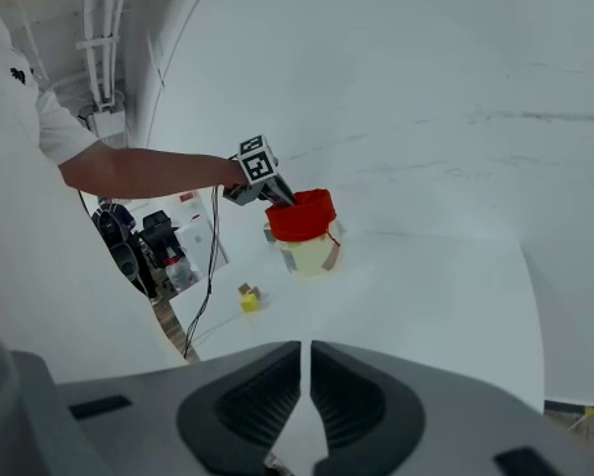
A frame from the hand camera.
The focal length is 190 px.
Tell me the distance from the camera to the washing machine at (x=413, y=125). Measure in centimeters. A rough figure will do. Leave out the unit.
No washing machine visible

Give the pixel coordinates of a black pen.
No black pen in view

